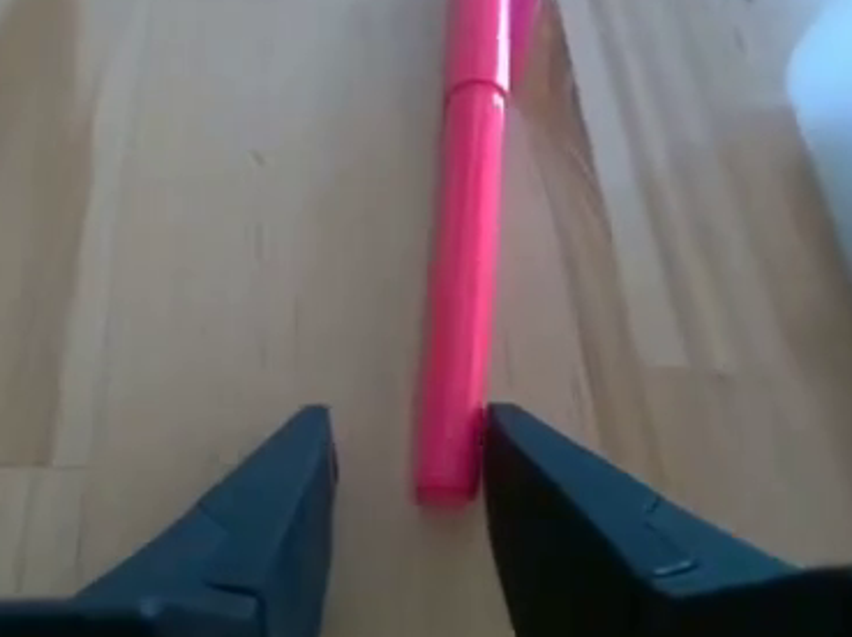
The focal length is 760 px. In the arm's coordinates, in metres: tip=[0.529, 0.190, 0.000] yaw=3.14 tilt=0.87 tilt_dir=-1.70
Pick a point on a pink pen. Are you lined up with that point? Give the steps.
Pink pen: at (446, 483)
Going straight down, the gripper lands at: (403, 439)
Error right in the picture ~ 0.001 m
Error up in the picture ~ -0.010 m
Picture right, in the arm's axes = (cos(yaw), sin(yaw)) = (cos(3.14), sin(3.14)) = (-1.000, 0.002)
Picture up, in the arm's axes = (-sin(yaw), cos(yaw)) = (-0.002, -1.000)
Move = error right * picture right + error up * picture up = 0.001 * (-1.000, 0.002) + (-0.010) * (-0.002, -1.000) = (-0.001, 0.010) m
Target = tip + move = (0.529, 0.190) + (-0.001, 0.010) = (0.528, 0.200) m
Length of the move = sqrt((-0.001)**2 + 0.010**2) = 0.010 m
Lined up (within 0.02 m)? 0.010 < 0.02, so yes
